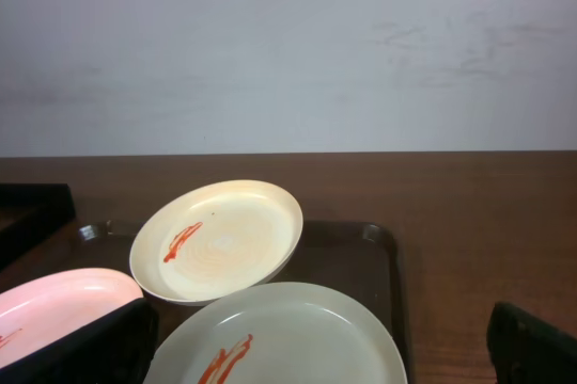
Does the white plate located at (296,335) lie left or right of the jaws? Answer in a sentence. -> The lateral correction needed for the white plate located at (296,335) is to the left.
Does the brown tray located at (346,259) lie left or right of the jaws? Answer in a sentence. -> The lateral correction needed for the brown tray located at (346,259) is to the right.
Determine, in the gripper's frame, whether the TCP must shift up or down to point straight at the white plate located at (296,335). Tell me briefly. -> Go down.
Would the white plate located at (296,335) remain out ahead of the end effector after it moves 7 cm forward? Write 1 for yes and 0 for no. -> 1
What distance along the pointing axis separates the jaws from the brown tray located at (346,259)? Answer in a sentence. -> Along the gripper's pointing direction, the brown tray located at (346,259) lies ahead of the fingertips by 9.3 in.
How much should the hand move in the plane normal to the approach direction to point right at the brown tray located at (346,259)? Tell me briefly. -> Go 1.0 in right and 6.0 in down.
